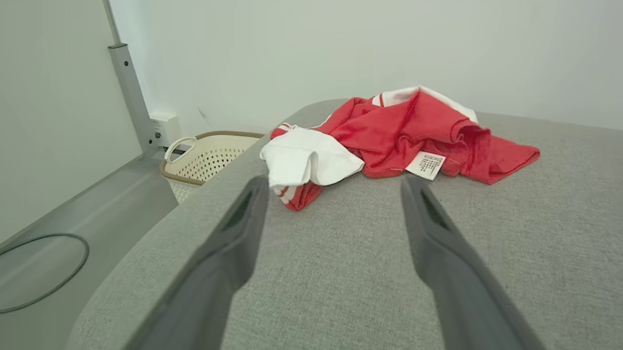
Q: Say how far the garment at (413, 136) is from the surface at (362, 183). (in metres)
A: 0.068
Q: which one closer to camera, the garment at (413, 136) or the surface at (220, 80)?
A: garment at (413, 136)
Q: Which is nearer in depth, the surface at (393, 207) or the surface at (454, 334)?
A: surface at (454, 334)
Q: Is the surface at (362, 183) less than 0.61 metres from the camera?
A: yes
Q: How much extra distance from the camera does the surface at (242, 138) have compared with the surface at (358, 5) in metres?
A: 0.240
Q: Could you check if the surface at (333, 178) is closer to the camera than 0.2 metres?
A: no
Q: Estimate the real-world distance between the surface at (220, 80) and the surface at (333, 178). (in metres)
A: 0.626
Q: Determine the distance from the surface at (242, 138) to the surface at (454, 334). (in metres)
A: 0.836
